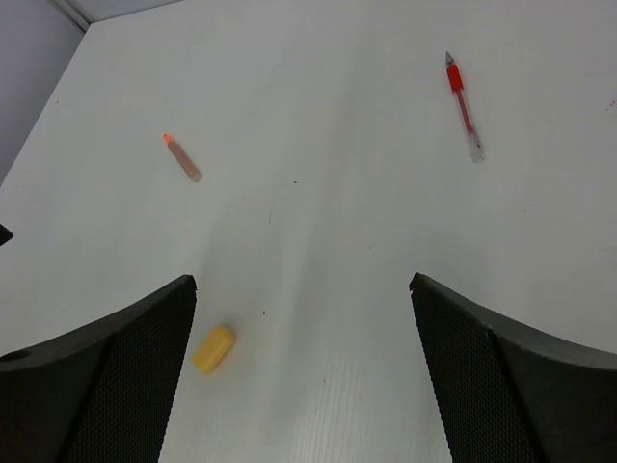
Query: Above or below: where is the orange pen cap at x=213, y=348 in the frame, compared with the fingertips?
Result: The orange pen cap at x=213, y=348 appears below the fingertips in the frame.
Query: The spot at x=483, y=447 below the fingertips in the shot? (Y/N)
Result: Y.
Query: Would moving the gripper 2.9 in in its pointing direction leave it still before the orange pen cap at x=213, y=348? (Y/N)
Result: N
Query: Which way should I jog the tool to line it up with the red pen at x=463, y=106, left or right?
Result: The red pen at x=463, y=106? right.
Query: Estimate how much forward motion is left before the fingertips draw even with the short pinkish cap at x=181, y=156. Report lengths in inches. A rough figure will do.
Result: Close to 11 in.
